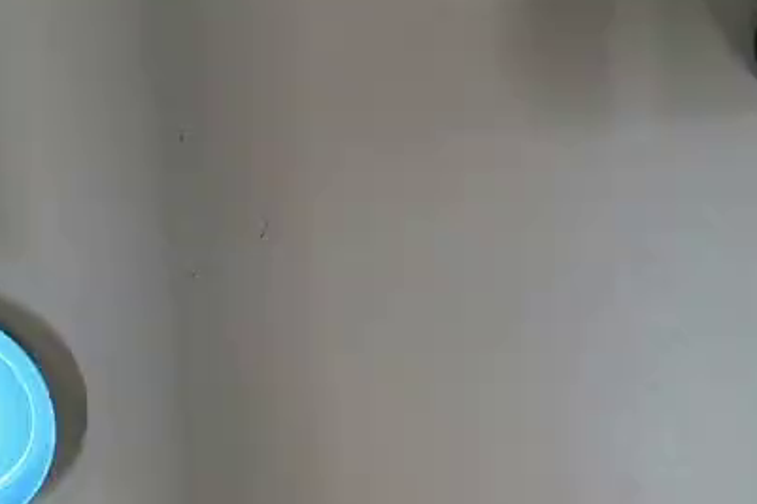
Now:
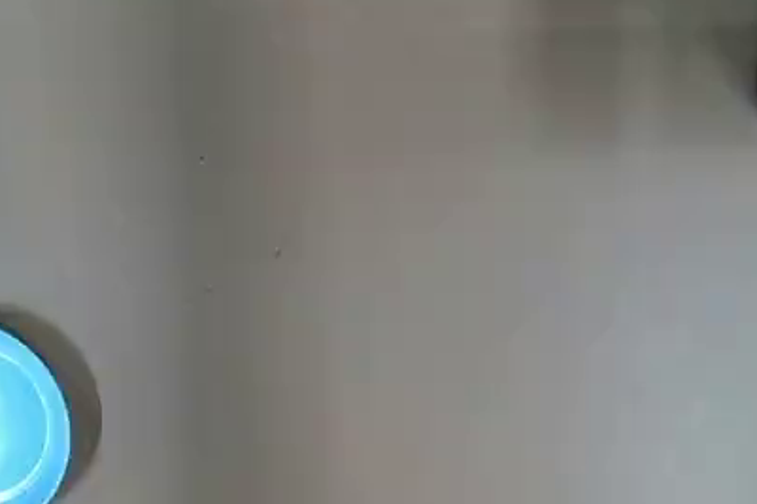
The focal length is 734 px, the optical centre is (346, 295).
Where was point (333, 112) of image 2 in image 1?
[315, 88]
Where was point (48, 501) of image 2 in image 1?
[35, 492]
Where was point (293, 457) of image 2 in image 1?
[283, 443]
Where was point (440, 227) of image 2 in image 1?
[428, 205]
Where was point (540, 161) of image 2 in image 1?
[530, 135]
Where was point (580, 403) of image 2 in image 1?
[575, 382]
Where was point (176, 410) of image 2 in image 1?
[162, 398]
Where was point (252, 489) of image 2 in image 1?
[241, 477]
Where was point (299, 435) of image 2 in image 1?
[288, 420]
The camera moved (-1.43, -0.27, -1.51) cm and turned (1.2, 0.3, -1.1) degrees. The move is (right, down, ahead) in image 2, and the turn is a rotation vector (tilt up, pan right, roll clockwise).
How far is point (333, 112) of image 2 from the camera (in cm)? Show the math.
Match in image 1: (315, 88)
Lens distortion: small
Without the rotation = (315, 88) rotated by (-1.2, -0.3, 1.1) degrees = (315, 104)
Disparity in x = 315 - 333 = -18 px
Pixels from centre = 315 - 346 = -31 px
Depth = (focal length * move right - pixels from centre * move ahead) / disparity = (734 * (-1.43) - (-31) * (-1.51)) / (-18) = (-1049.62 - 46.81) / (-18) = -1096.43 / (-18) = 60.9 cm
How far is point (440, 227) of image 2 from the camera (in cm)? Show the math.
Match in image 1: (428, 205)
Lens distortion: small
Without the rotation = (428, 205) rotated by (-1.2, -0.3, 1.1) degrees = (425, 222)
Disparity in x = 425 - 440 = -15 px
Pixels from centre = 425 - 346 = 79 px
Depth = (focal length * move right - pixels from centre * move ahead) / disparity = (734 * (-1.43) - 79 * (-1.51)) / (-15) = (-1049.62 - (-119.29)) / (-15) = -930.33 / (-15) = 62.0 cm
